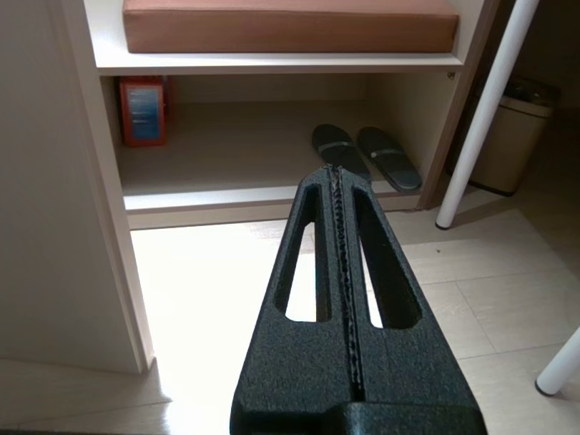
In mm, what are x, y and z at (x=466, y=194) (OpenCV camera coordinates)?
(515, -67, 1347)

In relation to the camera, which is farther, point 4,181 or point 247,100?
point 247,100

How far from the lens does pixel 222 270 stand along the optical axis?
1.069m

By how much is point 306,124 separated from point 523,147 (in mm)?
618

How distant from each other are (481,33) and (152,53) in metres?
0.687

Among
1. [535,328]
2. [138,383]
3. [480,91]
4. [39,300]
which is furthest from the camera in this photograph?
[480,91]

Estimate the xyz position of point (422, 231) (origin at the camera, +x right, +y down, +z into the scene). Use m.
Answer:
(0.347, 0.037, 1.218)

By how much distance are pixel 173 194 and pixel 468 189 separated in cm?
84.6

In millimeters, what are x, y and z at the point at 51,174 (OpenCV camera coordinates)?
(-293, -53, 560)

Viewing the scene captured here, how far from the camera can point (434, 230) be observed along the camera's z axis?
1.220 meters

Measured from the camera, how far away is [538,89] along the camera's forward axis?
121.8cm

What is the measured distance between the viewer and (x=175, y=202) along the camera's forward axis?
1.155 meters

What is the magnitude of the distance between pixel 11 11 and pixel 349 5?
696 mm

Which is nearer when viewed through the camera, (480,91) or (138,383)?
(138,383)

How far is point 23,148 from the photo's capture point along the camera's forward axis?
537 millimetres

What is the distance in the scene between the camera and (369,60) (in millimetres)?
980

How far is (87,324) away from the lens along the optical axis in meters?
0.756

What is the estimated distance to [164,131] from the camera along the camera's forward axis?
1.351 metres

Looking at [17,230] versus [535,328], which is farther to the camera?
[535,328]

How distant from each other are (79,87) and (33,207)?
197mm

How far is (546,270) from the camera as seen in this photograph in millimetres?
1141

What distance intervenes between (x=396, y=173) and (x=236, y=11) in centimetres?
60.3

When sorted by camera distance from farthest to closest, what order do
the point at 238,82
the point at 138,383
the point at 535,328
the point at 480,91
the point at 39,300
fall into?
1. the point at 238,82
2. the point at 480,91
3. the point at 535,328
4. the point at 138,383
5. the point at 39,300
